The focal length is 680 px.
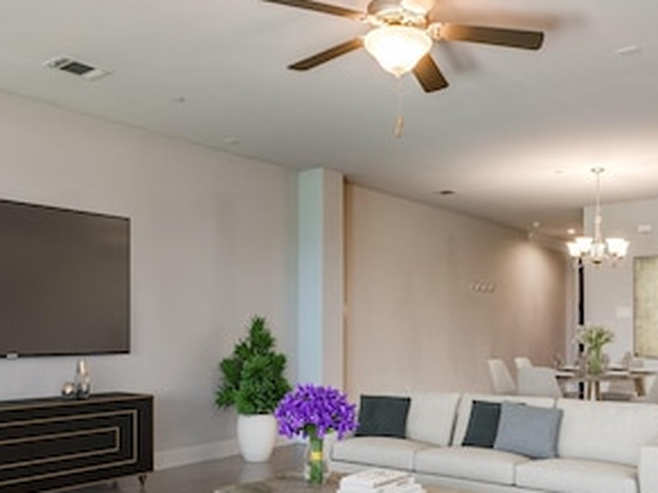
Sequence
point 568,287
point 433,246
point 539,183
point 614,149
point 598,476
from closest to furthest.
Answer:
point 598,476, point 614,149, point 539,183, point 433,246, point 568,287

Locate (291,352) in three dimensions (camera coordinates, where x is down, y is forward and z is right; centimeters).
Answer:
(117, 753, -37)

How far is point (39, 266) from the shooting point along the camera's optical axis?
18.6ft

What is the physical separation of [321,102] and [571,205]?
5259mm

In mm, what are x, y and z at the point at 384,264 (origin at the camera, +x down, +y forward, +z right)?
(246, 8855, 750)

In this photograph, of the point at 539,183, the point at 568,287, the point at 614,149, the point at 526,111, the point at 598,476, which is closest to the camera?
the point at 598,476

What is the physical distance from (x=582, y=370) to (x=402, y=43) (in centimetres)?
488

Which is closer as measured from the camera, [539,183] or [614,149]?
[614,149]

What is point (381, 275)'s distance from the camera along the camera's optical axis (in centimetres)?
881

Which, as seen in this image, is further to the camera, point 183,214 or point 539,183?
point 539,183

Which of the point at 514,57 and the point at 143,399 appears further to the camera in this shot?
the point at 143,399

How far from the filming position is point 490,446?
4610 mm

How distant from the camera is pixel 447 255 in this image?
989cm

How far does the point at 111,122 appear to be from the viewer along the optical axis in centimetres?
630

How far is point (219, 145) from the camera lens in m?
6.89

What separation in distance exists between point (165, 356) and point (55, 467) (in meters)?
1.55

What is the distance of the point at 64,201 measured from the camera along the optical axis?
596 cm

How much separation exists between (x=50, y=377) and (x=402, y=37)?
13.3 ft

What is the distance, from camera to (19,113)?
18.9 ft

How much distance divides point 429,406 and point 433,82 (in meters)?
2.49

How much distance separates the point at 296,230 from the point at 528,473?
4.27 metres

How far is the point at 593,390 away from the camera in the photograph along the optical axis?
6.74 metres

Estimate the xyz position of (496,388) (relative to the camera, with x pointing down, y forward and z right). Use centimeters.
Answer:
(162, 749, 193)
